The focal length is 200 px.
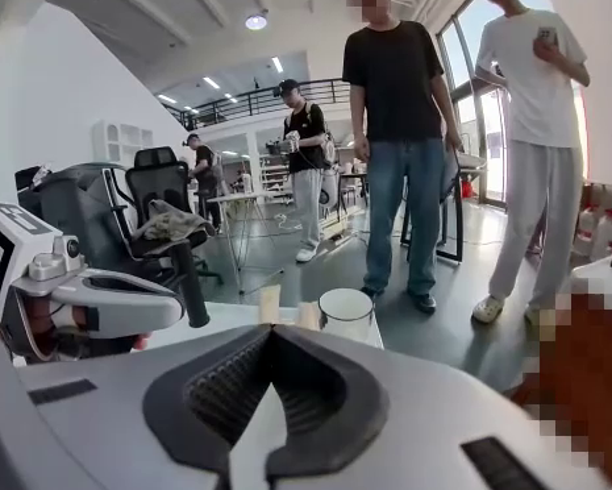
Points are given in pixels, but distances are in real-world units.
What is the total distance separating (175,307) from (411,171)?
1037mm

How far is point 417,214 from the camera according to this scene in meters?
0.950

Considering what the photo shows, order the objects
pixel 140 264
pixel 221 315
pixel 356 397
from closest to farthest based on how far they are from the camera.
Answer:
pixel 356 397, pixel 221 315, pixel 140 264

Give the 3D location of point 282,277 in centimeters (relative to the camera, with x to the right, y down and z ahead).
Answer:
(-18.2, 25.4, 154.7)

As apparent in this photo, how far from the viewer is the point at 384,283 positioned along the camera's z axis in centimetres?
118.4

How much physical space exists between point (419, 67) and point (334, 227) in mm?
2128

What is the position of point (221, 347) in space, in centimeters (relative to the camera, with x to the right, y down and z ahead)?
(-3.6, 4.6, 7.8)

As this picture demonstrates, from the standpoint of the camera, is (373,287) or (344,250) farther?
(344,250)

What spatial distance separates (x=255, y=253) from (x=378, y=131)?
159.8 cm

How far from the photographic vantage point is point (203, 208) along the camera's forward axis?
1.315 metres

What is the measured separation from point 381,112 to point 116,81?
3.577 m

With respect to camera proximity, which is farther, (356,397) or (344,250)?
(344,250)

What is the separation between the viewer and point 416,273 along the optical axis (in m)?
1.088

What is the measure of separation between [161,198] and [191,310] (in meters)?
1.405

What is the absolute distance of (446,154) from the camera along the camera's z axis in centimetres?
81.3

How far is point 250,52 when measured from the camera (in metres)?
4.114

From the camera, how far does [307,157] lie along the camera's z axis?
151.5 cm

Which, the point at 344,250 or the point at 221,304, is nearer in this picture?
the point at 221,304

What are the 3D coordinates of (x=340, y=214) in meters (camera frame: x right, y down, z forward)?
(0.538, -0.477, 3.089)

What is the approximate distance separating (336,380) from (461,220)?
6.029 feet

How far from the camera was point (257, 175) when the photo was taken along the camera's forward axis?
5.674m

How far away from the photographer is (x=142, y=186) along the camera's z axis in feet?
3.964

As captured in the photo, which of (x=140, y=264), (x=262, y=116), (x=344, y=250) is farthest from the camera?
(x=262, y=116)
